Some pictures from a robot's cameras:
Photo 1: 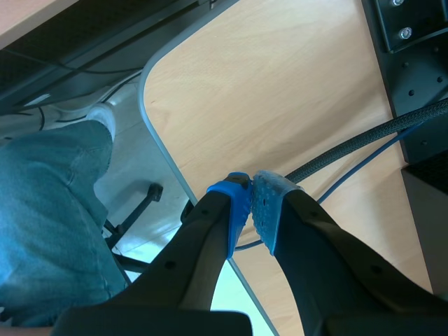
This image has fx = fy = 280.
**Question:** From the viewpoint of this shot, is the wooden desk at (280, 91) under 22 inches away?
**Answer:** yes

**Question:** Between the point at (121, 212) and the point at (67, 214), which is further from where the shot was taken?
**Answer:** point at (121, 212)

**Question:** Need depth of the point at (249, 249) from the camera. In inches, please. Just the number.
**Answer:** 13.6

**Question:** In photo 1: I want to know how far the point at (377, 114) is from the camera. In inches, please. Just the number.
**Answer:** 11.6

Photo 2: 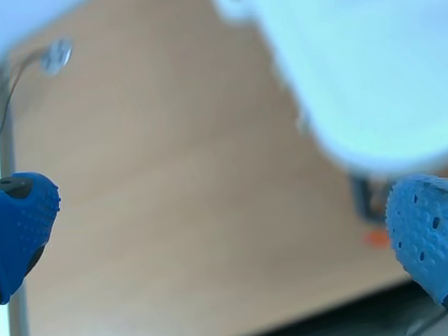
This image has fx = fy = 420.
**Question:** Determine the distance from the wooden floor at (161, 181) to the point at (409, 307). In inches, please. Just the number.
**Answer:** 15.4

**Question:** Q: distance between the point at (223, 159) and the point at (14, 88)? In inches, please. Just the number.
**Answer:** 19.4

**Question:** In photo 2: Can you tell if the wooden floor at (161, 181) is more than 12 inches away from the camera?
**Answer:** yes

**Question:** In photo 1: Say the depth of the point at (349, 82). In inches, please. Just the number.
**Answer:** 11.0

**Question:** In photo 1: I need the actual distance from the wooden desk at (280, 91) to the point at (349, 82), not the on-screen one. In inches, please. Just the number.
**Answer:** 2.8

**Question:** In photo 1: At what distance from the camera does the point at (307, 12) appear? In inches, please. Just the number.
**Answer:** 10.1

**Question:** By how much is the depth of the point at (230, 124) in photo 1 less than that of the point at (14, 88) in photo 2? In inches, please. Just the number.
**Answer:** 20.3

